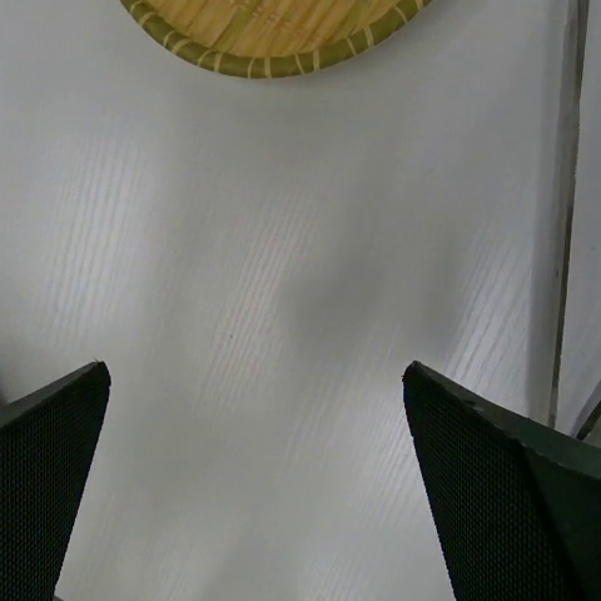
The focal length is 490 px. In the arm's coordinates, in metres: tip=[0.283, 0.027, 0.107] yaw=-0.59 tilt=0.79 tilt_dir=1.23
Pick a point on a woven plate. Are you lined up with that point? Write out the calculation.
Woven plate: pixel (243, 38)
Spot straight below the gripper: (300, 323)
Gap right in the picture ≈ -0.024 m
Gap up in the picture ≈ 0.128 m
Picture right, in the arm's axes = (cos(yaw), sin(yaw)) = (cos(-0.59), sin(-0.59)) = (0.831, -0.556)
Picture up, in the arm's axes = (-sin(yaw), cos(yaw)) = (0.556, 0.831)
Move = gap right * picture right + gap up * picture up = -0.024 * (0.831, -0.556) + 0.128 * (0.556, 0.831) = (0.051, 0.120) m
Target = tip + move = (0.283, 0.027) + (0.051, 0.120) = (0.334, 0.147) m
Length of the move = sqrt(0.051^2 + 0.120^2) = 0.130 m
Lined up (within 0.02 m)? 0.130 >= 0.02, so no
